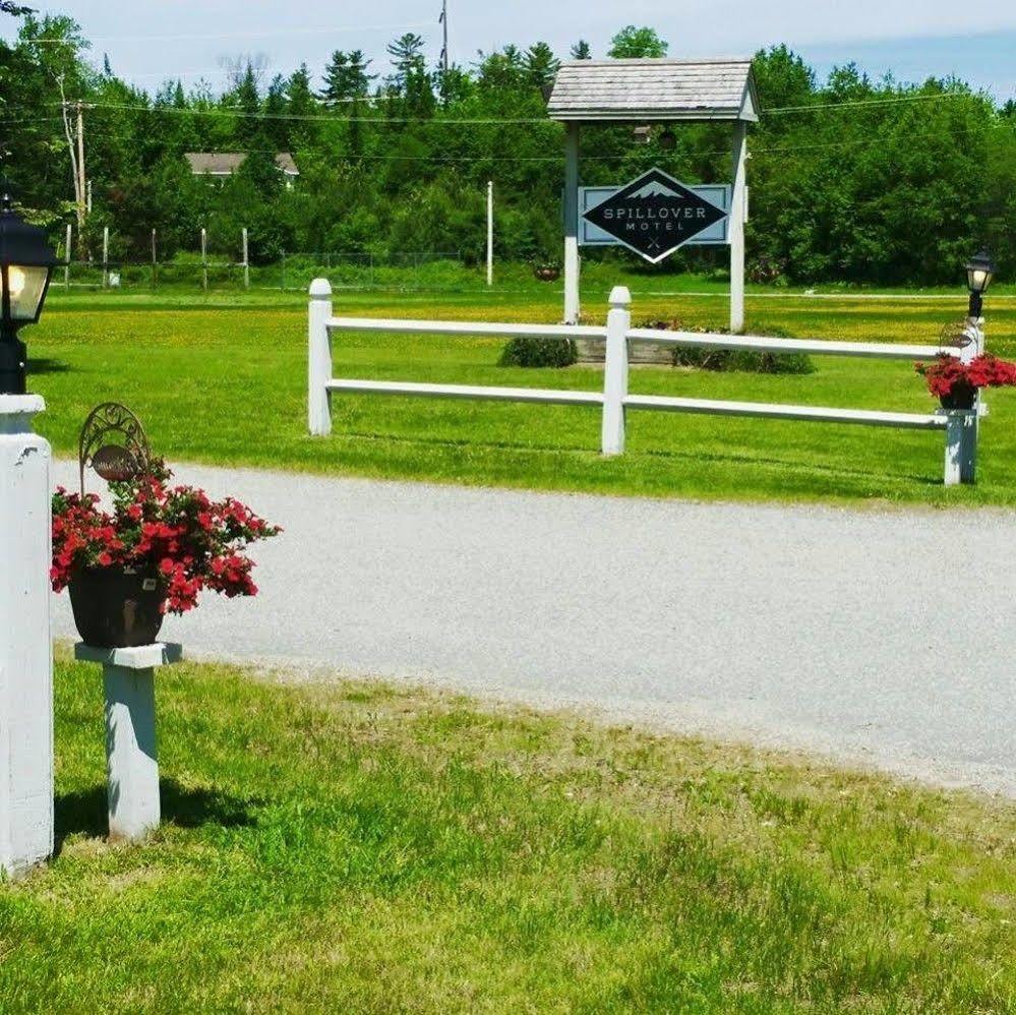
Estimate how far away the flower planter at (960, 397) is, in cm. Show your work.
Edge pixels: (937, 398), (977, 398)
True size ≈ 27.7 cm
Size in pixels = 977 - 937 = 40 px
Focal length ≈ 1910 px
Distance = focal length × true size / size in pixels = 1910 × 27.7 / 40 = 1322.7 cm
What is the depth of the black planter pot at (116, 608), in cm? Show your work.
Edge pixels: (69, 600), (165, 600)
True size ≈ 25.6 cm
Size in pixels = 165 - 69 = 96 px
Distance = focal length × true size / size in pixels = 1910 × 25.6 / 96 = 509.3 cm
